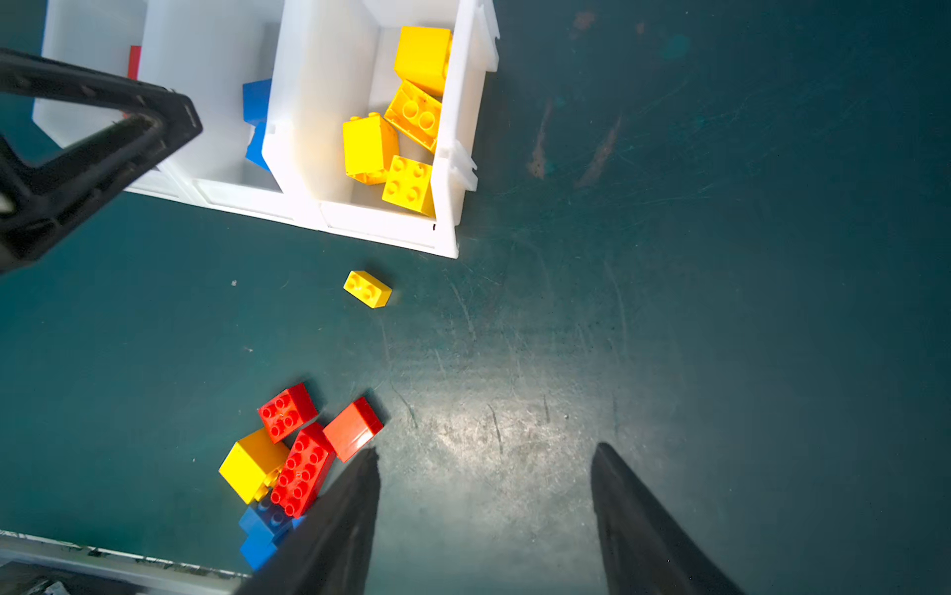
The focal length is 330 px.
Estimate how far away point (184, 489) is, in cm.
33.5
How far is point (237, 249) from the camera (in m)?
0.324
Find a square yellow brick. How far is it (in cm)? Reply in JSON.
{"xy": [424, 50], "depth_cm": 24.6}
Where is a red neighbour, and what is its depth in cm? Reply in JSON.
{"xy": [289, 410], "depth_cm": 28.9}
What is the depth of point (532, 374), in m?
0.261
